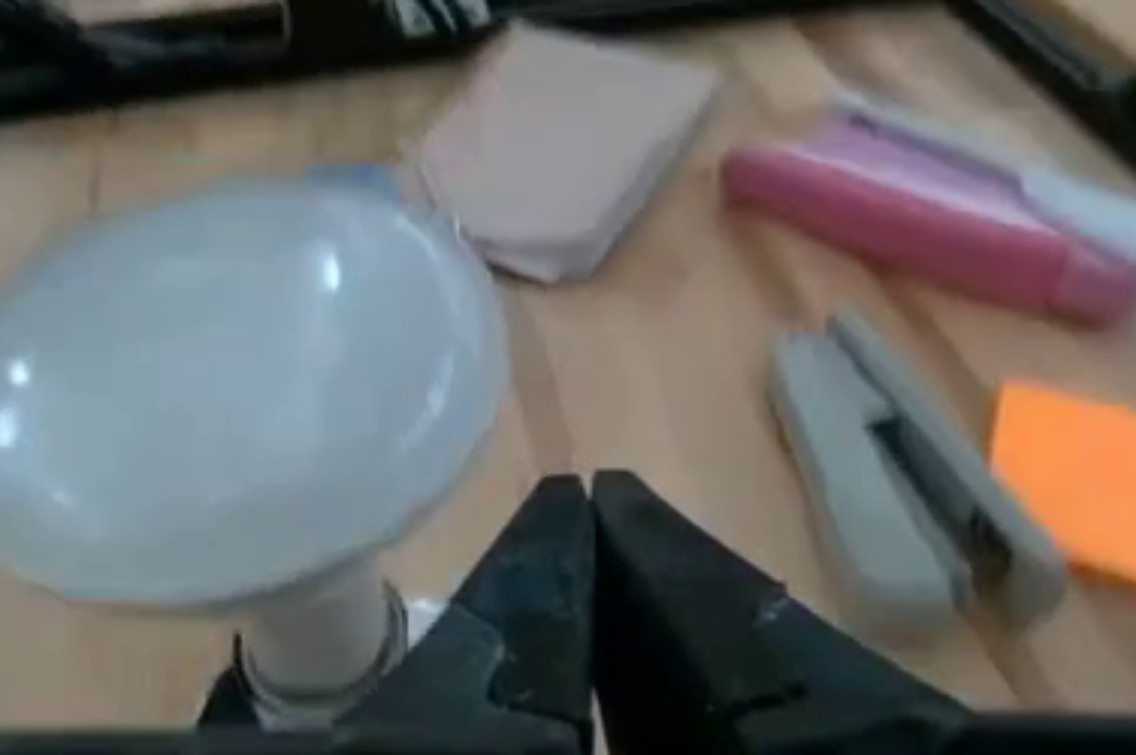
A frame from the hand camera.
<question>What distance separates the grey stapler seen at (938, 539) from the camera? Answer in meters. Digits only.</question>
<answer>0.293</answer>
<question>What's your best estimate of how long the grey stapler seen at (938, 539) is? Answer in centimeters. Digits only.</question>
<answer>10.0</answer>
